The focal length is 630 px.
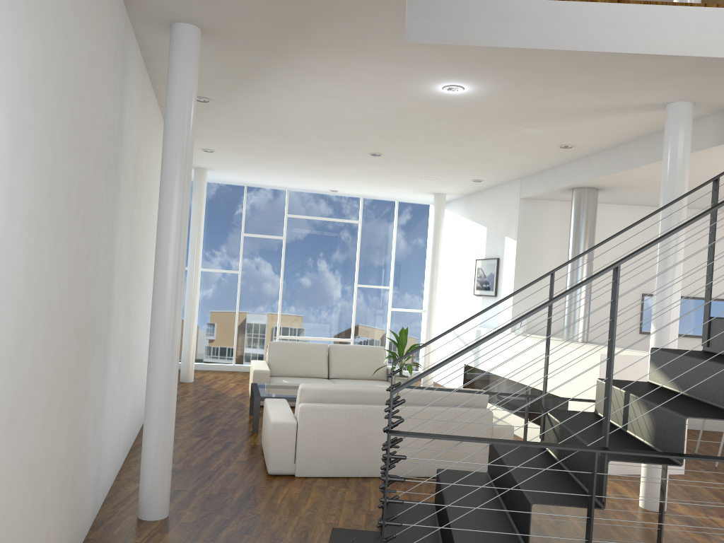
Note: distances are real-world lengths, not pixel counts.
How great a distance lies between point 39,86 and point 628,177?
4.41m

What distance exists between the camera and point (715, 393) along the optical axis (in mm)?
2387

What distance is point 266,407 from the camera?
4.25 metres

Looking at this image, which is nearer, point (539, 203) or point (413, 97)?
point (413, 97)

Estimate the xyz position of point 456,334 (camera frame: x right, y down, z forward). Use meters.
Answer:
(1.04, 0.51, 6.93)

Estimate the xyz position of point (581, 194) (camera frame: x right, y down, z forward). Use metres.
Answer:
(1.92, -0.82, 5.49)

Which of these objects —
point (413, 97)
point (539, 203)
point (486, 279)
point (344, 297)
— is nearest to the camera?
point (413, 97)

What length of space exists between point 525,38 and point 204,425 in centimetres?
369

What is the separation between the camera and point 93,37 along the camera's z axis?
227cm

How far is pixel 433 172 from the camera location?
249 inches

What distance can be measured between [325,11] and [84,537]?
256 centimetres

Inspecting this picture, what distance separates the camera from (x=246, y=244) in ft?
26.8

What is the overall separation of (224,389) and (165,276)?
389 centimetres

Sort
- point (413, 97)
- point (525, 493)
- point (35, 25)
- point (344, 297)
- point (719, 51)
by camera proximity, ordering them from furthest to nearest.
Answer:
1. point (344, 297)
2. point (413, 97)
3. point (719, 51)
4. point (525, 493)
5. point (35, 25)

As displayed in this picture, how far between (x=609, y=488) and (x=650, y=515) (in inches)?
18.1

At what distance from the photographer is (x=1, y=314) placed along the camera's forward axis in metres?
1.49

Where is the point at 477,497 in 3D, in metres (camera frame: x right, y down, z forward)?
(0.49, 0.89, 2.67)

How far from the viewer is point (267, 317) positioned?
8.24 metres

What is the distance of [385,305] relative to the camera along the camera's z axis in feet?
28.3

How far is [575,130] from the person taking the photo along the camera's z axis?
4438mm

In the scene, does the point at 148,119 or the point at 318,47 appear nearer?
the point at 318,47

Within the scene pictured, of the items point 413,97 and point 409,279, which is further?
point 409,279

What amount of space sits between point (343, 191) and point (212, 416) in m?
3.73
